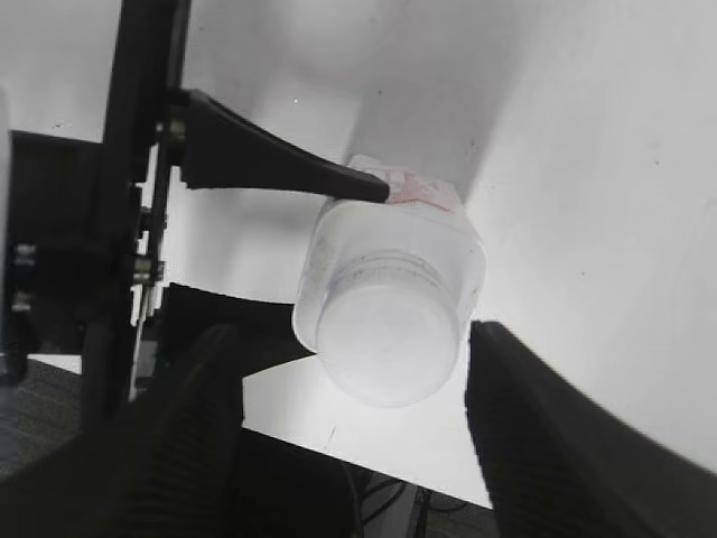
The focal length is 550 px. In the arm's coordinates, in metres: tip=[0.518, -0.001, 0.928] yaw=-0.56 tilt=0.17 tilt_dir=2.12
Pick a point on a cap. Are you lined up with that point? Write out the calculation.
Cap: at (388, 348)
Where the gripper would land: (368, 311)
Offset right in the picture ~ 0.005 m
Offset up in the picture ~ -0.010 m
Picture right, in the arm's axes = (cos(yaw), sin(yaw)) = (cos(-0.56), sin(-0.56)) = (0.847, -0.531)
Picture up, in the arm's axes = (-sin(yaw), cos(yaw)) = (0.531, 0.847)
Move = offset right * picture right + offset up * picture up = 0.005 * (0.847, -0.531) + (-0.010) * (0.531, 0.847) = (-0.001, -0.011) m
New position = tip + move = (0.518, -0.001) + (-0.001, -0.011) = (0.517, -0.012) m
Distance to move = sqrt((-0.001)**2 + (-0.011)**2) = 0.011 m
Lined up (within 0.02 m)? 0.011 < 0.02, so yes
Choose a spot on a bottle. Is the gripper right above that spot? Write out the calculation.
Bottle: at (392, 252)
Where the gripper would land: (368, 311)
Offset right in the picture ~ 0.005 m
Offset up in the picture ~ 0.009 m
Picture right, in the arm's axes = (cos(yaw), sin(yaw)) = (cos(-0.56), sin(-0.56)) = (0.847, -0.531)
Picture up, in the arm's axes = (-sin(yaw), cos(yaw)) = (0.531, 0.847)
Move = offset right * picture right + offset up * picture up = 0.005 * (0.847, -0.531) + 0.009 * (0.531, 0.847) = (0.009, 0.005) m
New position = tip + move = (0.518, -0.001) + (0.009, 0.005) = (0.527, 0.004) m
Distance to move = sqrt(0.009**2 + 0.005**2) = 0.010 m
Lined up (within 0.02 m)? 0.010 < 0.02, so yes
